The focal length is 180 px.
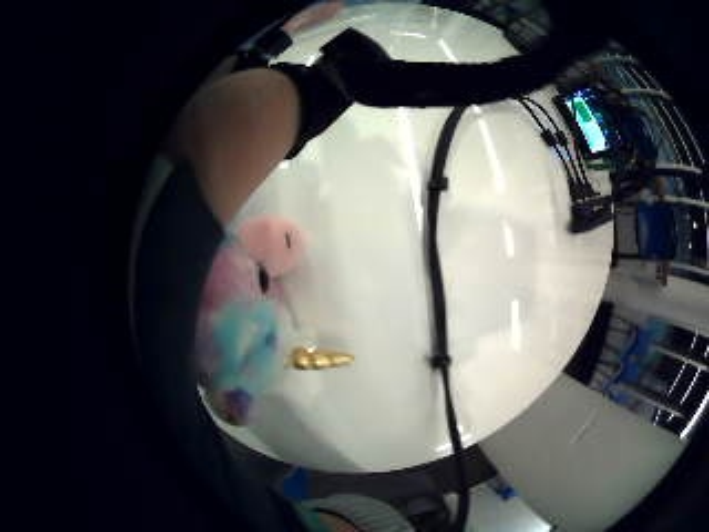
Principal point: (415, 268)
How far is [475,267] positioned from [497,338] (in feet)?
0.231

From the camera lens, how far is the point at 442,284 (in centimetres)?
12.5

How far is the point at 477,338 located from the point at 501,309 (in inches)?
1.31

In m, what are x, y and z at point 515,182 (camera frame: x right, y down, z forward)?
(0.096, -0.082, 0.145)

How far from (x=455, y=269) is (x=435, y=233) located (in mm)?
32

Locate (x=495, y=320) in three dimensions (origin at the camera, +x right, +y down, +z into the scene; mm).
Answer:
(69, 45, 145)

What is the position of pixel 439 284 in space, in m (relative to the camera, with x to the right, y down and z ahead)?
(0.017, 0.012, 0.125)

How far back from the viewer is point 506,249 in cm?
14.5

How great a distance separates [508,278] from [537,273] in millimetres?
43

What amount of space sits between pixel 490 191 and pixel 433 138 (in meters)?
0.066

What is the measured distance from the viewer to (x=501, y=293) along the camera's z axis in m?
0.145

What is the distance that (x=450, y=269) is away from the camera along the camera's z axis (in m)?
0.132

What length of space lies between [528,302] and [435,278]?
0.106 m

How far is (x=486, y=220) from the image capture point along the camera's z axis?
0.138m

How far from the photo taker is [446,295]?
132 millimetres

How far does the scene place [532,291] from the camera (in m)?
0.156

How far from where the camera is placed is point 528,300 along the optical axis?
15.5 cm

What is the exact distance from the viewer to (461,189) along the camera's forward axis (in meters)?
0.132
